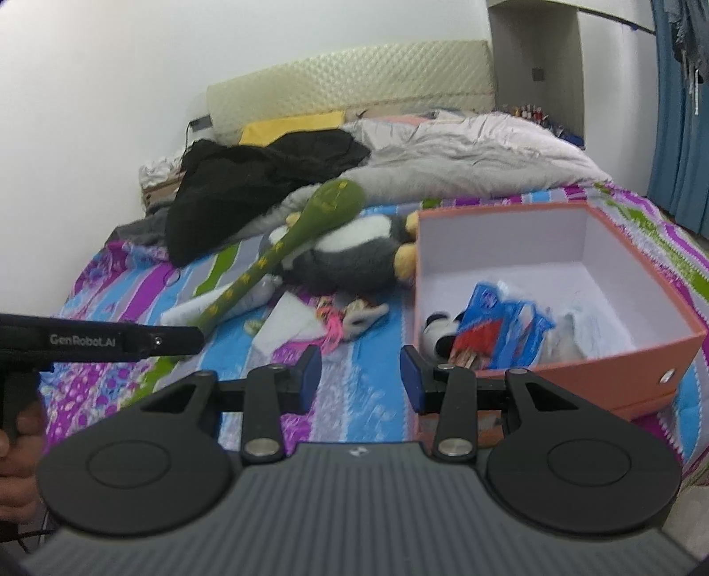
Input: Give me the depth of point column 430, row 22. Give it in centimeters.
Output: 157.7
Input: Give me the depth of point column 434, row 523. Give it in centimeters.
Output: 3.8
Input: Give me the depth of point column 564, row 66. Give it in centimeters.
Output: 141.2
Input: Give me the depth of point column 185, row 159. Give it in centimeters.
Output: 176.9
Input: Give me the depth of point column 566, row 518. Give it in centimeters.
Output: 3.3
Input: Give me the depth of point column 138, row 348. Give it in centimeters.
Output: 13.8
